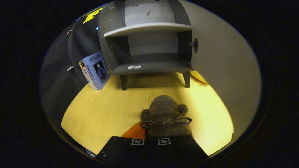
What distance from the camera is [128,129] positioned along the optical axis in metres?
0.205

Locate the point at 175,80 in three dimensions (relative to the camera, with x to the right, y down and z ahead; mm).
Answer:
(135, -39, 419)

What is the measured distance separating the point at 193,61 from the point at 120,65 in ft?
1.080

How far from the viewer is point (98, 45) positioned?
1.553 ft

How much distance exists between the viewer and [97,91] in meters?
0.403

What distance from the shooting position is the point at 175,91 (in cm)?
34.9

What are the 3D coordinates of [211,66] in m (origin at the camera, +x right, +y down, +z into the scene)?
(0.162, -0.065, 0.155)

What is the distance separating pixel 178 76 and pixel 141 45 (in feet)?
1.117

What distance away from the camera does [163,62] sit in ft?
1.039

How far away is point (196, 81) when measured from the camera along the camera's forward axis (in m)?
0.399

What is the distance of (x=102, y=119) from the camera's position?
0.234 m

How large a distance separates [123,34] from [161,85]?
362mm

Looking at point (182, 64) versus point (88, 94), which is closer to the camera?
point (182, 64)

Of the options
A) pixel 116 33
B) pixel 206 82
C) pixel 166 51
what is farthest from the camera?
pixel 166 51

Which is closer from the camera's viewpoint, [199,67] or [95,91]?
[199,67]

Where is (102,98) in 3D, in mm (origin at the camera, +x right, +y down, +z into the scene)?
(-259, 72, 345)

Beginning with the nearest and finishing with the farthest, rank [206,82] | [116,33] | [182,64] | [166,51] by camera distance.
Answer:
1. [116,33]
2. [182,64]
3. [206,82]
4. [166,51]

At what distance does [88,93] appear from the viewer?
0.396 m

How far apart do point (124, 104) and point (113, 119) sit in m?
0.090

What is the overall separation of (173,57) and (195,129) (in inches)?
15.07

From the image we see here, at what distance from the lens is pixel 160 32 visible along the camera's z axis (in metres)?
0.342

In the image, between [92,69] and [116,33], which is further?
[92,69]

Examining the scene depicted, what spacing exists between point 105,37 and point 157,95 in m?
0.360
